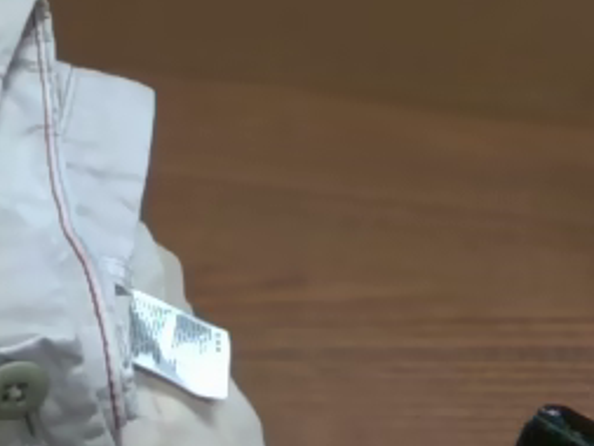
Between the spot at (567, 149) and the spot at (311, 301), the greater distance from the camera belongs to the spot at (567, 149).
When the spot at (36, 15) and the spot at (543, 29) are compared by camera distance, the farther is the spot at (543, 29).
The vector from the spot at (543, 29) to the spot at (311, 301) has a length of 35.0 centimetres.
The camera is separated from the spot at (127, 69) by 59.7 centimetres.
From the lens, the spot at (235, 22) is about 59.3 centimetres away.
The picture puts the spot at (278, 29) at a depth of 60.2 centimetres.
